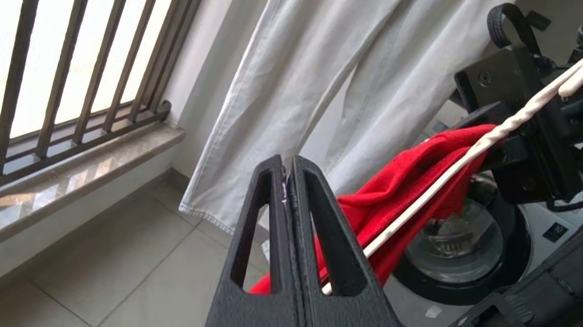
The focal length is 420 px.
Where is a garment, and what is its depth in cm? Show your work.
Position in the image: (375, 11)
Endpoints: (262, 14), (426, 122)
Size in the image = √((426 - 262)² + (122 - 14)²) = 196 px
Physical size ≈ 37.2 cm
Distance = focal length × physical size / size in the image = 420 × 37.2 / 196 = 79.7 cm
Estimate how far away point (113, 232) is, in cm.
141.8
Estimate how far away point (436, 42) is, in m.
0.71
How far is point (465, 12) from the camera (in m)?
0.68
